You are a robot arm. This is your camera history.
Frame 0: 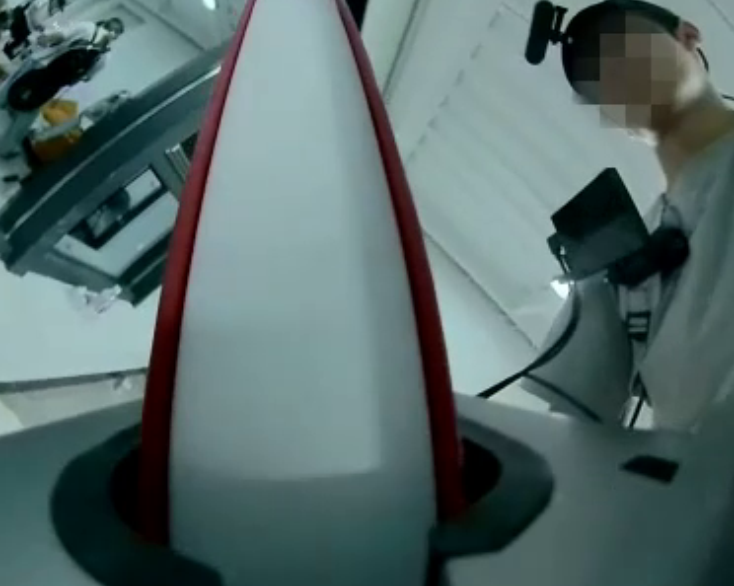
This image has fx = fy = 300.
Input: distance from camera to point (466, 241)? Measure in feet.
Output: 10.0 ft.
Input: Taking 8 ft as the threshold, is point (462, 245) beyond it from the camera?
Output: Yes.
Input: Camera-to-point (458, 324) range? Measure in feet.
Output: 9.6 ft.
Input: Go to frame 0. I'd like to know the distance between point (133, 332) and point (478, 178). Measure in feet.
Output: 8.7 ft.
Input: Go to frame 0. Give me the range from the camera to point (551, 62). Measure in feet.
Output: 4.2 ft.
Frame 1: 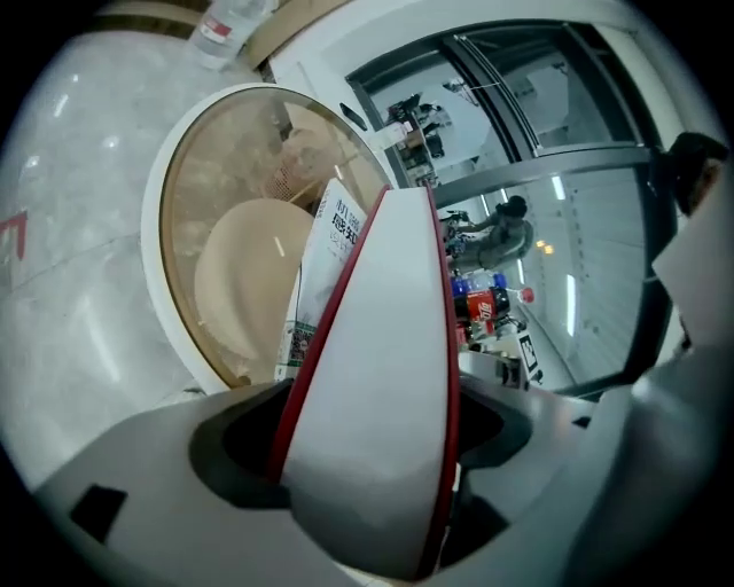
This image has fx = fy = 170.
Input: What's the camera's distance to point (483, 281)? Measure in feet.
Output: 1.1 ft.
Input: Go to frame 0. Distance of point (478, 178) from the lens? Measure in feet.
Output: 7.7 ft.
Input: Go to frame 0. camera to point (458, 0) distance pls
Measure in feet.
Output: 3.5 ft.
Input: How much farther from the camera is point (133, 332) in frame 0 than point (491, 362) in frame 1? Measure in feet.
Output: 3.5 ft.
